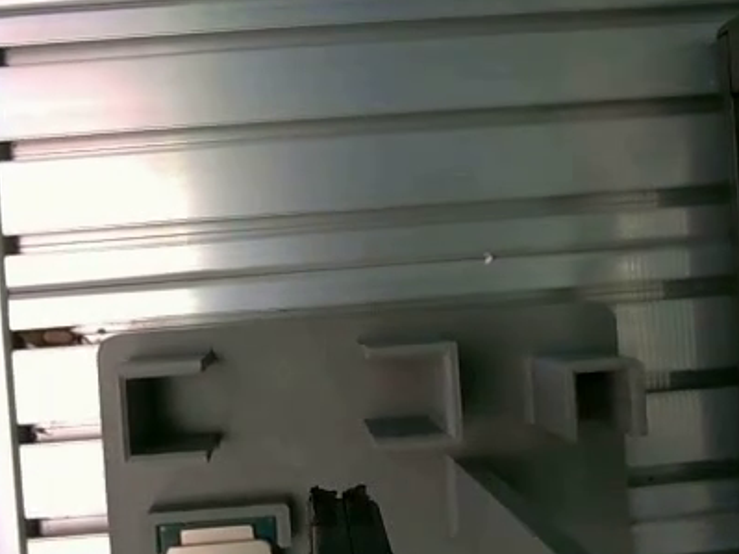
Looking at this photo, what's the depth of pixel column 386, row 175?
31 centimeters
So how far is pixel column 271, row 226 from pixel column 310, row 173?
3 centimeters
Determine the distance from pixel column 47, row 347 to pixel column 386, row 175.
16 centimeters
